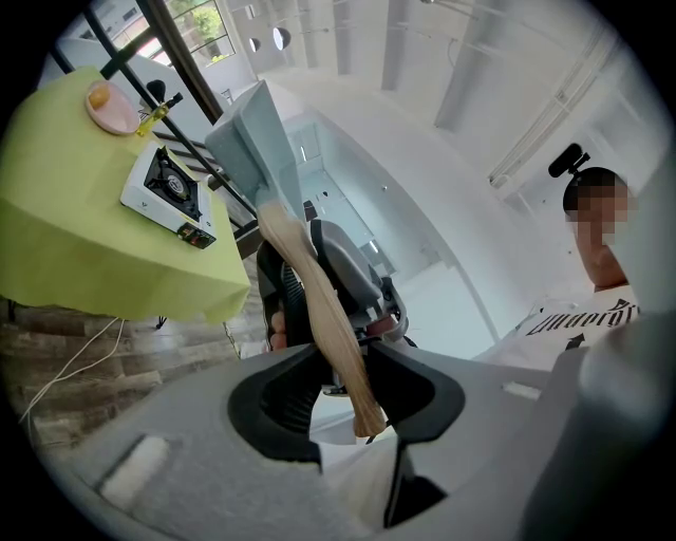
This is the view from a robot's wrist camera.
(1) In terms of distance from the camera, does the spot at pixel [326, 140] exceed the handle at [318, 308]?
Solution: Yes
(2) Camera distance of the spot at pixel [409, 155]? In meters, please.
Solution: Around 1.600m
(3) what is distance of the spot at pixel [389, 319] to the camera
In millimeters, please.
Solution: Around 170mm
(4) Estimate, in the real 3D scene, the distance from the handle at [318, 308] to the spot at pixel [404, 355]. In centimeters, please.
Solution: Around 5.8cm
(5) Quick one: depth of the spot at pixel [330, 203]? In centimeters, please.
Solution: Around 387.2cm
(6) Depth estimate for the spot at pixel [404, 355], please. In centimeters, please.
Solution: Around 7.9cm
